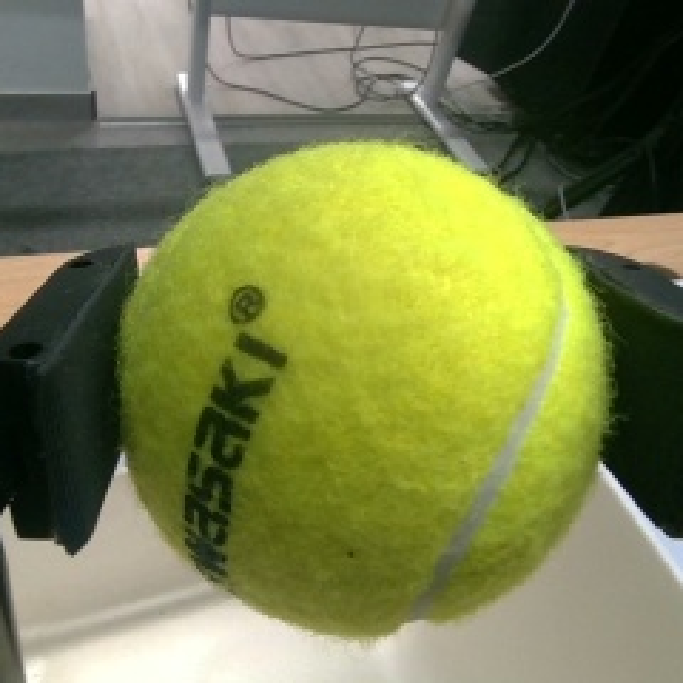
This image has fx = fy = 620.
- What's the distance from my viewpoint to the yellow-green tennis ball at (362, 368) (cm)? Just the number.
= 6.9
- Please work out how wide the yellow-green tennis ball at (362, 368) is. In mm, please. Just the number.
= 65
